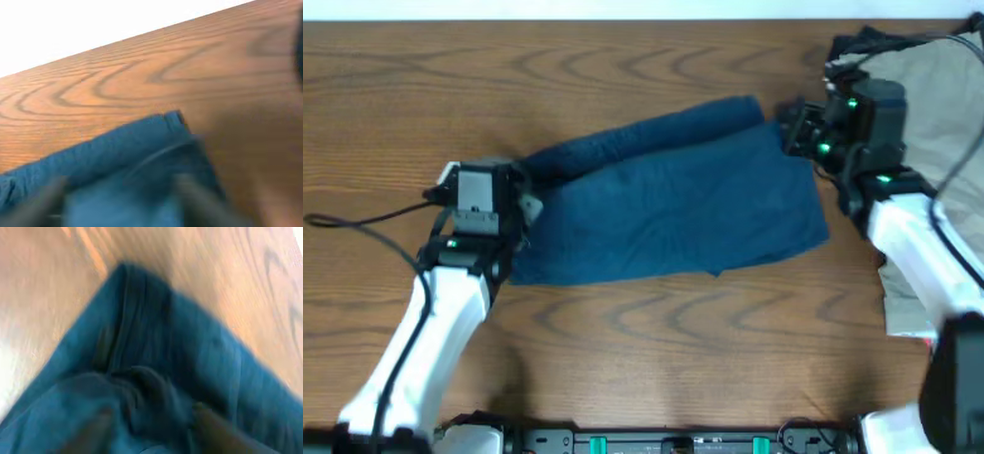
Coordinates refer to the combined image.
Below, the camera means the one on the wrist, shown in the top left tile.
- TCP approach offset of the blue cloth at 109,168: 15.4 cm.
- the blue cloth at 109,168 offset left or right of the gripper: Left: 1.6 cm.
